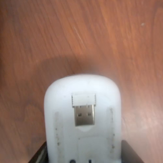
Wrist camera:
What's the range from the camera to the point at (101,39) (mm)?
About 96 mm

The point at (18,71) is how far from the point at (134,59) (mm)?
About 104 mm

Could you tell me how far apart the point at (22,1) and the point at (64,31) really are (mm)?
About 41 mm

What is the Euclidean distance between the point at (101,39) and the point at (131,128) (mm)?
About 83 mm

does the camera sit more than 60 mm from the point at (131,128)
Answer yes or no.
Yes

